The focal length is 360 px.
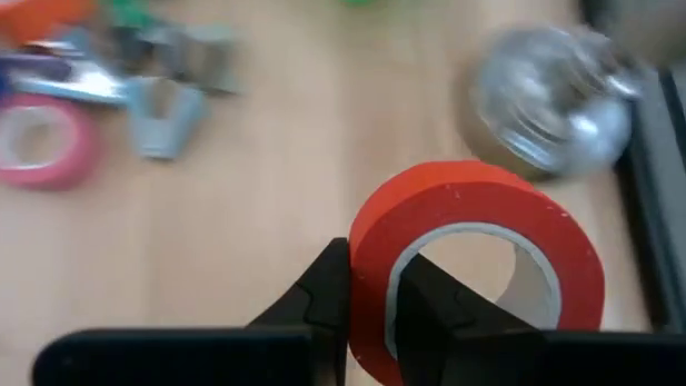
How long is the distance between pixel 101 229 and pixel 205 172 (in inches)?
3.02

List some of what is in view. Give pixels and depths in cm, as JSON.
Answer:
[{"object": "red tape roll", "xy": [470, 263], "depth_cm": 27.7}]

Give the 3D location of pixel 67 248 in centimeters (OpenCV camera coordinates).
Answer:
(-18.1, 3.7, 23.1)

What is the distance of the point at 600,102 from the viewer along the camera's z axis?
0.881 feet

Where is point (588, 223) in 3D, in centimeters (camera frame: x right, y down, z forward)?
(20.5, 2.5, 30.2)

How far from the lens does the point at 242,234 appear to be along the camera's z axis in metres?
0.253

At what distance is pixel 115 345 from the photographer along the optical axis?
1.32 inches

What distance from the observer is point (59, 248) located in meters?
0.230

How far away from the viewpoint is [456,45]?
0.316 m

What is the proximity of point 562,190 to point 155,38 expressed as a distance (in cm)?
34.1

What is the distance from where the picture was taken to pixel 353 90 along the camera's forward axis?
29.1 cm

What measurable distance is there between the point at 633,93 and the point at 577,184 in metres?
0.091

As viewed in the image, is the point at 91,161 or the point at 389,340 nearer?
the point at 389,340

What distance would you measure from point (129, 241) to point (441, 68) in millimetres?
276

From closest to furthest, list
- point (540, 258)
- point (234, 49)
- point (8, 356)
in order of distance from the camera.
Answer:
point (540, 258) < point (8, 356) < point (234, 49)

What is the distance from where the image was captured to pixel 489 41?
0.323 meters

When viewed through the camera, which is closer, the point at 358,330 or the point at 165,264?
the point at 358,330

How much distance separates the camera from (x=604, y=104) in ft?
0.900
